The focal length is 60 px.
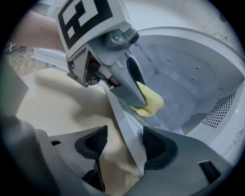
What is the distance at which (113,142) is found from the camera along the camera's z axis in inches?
3.91

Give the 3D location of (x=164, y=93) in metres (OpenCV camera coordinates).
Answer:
(0.228, -0.025, 0.279)

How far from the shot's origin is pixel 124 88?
3.76 inches

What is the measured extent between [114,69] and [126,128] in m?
0.099

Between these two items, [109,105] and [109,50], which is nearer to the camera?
[109,50]

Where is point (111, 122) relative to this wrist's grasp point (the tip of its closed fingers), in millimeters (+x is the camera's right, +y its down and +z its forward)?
(-22, 8, 29)

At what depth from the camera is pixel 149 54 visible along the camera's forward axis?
0.654ft

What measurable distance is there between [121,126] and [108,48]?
13.4 centimetres

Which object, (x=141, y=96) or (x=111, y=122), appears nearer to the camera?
(x=141, y=96)

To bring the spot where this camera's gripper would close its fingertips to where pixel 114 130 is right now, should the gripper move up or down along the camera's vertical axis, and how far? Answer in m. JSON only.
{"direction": "down", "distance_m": 0.022}

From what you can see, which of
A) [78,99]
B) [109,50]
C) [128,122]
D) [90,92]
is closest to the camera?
[109,50]

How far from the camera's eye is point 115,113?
129 millimetres

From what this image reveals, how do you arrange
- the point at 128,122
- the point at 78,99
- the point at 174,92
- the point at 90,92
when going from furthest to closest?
the point at 174,92 → the point at 90,92 → the point at 78,99 → the point at 128,122

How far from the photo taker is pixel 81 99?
0.133 m

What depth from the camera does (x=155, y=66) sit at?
263 mm

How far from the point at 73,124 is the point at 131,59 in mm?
174

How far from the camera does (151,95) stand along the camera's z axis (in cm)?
12.0

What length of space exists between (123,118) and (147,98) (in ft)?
0.220

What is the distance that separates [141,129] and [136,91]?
0.073 metres

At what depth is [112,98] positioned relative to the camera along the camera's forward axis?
15.1 centimetres

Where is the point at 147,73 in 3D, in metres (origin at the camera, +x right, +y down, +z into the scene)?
(0.139, -0.138, 0.304)

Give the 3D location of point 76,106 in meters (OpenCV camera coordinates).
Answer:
(-0.106, 0.021, 0.110)

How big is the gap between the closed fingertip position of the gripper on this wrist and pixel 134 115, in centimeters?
4.3

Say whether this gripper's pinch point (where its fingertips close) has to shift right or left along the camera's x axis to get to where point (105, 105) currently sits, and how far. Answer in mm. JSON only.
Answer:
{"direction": "left", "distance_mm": 46}

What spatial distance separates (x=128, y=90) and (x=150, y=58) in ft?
0.805

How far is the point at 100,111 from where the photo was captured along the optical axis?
143 millimetres

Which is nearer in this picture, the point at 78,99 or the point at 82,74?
the point at 82,74
